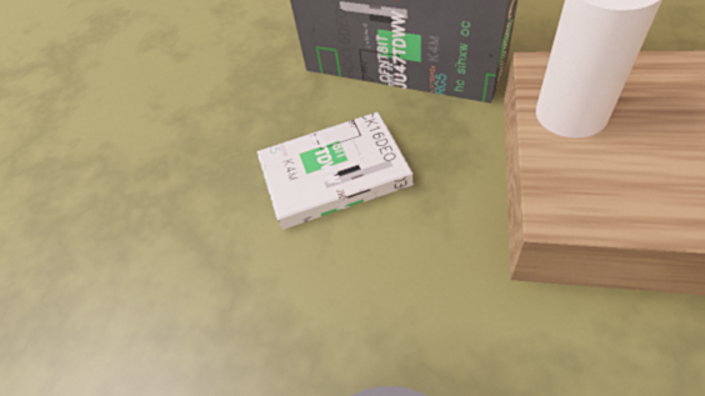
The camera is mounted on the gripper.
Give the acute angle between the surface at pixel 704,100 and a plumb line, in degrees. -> 90
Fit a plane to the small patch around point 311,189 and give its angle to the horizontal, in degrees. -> 0
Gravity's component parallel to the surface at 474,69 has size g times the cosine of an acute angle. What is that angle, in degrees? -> 0
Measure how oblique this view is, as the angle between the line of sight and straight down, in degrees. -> 38
